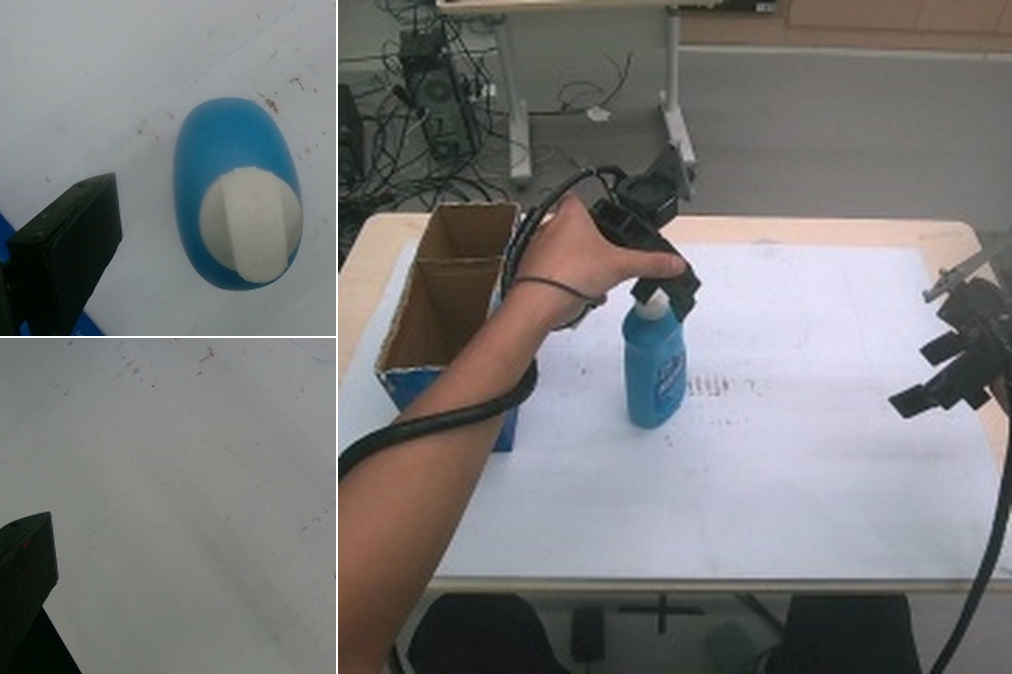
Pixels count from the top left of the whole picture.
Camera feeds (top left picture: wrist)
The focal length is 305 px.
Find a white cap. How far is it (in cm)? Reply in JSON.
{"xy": [252, 223], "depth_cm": 8.6}
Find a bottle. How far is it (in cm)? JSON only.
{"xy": [235, 189], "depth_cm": 9.1}
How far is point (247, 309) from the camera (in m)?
0.286
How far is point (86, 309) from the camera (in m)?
0.277
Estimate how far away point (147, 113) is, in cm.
28.1
